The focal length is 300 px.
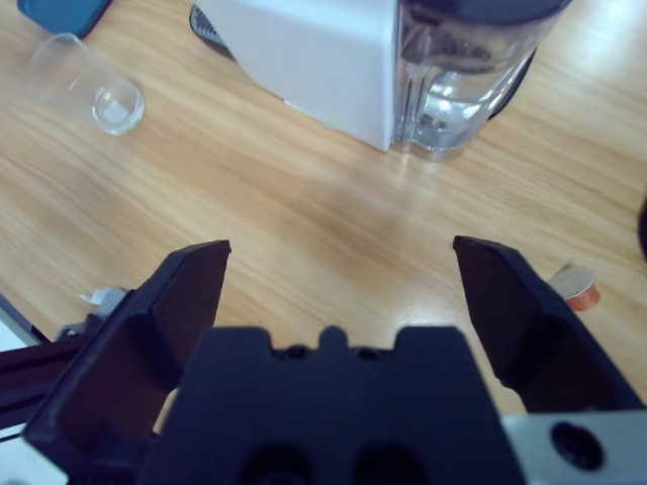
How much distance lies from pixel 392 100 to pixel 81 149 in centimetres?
37.7

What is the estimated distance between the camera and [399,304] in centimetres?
28.6

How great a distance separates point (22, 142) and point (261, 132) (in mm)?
334

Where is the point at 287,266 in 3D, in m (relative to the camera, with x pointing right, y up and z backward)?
(-0.045, -0.010, -0.306)

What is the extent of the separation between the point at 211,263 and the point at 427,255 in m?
0.222

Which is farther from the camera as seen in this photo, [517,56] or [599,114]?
[599,114]

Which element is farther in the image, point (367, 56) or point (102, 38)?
point (102, 38)

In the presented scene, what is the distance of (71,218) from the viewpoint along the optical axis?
354 mm

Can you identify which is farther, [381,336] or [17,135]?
[17,135]

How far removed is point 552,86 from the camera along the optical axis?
276 millimetres

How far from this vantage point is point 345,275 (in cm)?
29.6

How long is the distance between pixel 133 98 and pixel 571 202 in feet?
1.555

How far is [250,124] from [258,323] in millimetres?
213

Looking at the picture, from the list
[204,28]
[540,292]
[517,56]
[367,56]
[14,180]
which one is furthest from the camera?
[14,180]

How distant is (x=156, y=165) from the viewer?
0.340 meters

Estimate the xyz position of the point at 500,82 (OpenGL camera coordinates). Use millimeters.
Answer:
(104, 108, -184)

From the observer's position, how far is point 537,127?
0.276m

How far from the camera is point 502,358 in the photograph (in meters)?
0.087

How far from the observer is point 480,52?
0.145 meters

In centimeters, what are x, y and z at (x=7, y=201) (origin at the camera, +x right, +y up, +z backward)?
(-42.2, 7.2, -37.5)

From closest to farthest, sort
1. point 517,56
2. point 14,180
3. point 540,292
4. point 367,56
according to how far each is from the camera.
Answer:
point 540,292
point 517,56
point 367,56
point 14,180

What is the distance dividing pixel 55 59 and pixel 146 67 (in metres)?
0.152

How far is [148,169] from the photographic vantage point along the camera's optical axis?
13.44 inches
